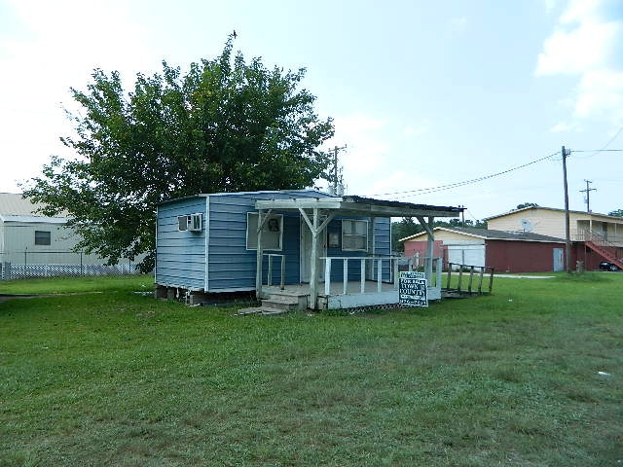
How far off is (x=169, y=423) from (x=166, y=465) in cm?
81

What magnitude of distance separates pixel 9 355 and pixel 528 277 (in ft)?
82.6

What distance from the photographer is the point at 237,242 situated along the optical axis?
12.9 meters

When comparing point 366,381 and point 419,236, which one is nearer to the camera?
point 366,381

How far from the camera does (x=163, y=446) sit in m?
3.84

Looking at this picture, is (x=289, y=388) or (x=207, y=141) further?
(x=207, y=141)

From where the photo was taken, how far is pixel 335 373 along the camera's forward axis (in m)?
5.96

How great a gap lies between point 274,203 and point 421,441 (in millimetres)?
8870

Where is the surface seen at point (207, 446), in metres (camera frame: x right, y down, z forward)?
(-0.74, 1.51, 3.84)

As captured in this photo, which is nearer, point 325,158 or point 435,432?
point 435,432

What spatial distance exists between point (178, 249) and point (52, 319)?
390cm

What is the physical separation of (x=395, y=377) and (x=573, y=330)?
4935mm

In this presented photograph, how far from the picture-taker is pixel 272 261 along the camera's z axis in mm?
13445

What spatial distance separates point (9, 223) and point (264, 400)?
2496 centimetres

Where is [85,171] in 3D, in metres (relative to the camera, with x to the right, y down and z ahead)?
(-6.73, -1.84, 16.06)

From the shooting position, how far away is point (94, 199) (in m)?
16.1

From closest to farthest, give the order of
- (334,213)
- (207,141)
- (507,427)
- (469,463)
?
(469,463) → (507,427) → (334,213) → (207,141)

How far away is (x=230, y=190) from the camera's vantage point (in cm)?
1777

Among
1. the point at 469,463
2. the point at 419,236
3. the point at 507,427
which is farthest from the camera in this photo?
the point at 419,236

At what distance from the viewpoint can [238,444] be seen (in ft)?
12.7

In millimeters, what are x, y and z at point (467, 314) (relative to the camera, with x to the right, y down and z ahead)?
(3269, 1701, 11305)

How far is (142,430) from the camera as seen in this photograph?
412 cm

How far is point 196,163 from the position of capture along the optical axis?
16.3 metres
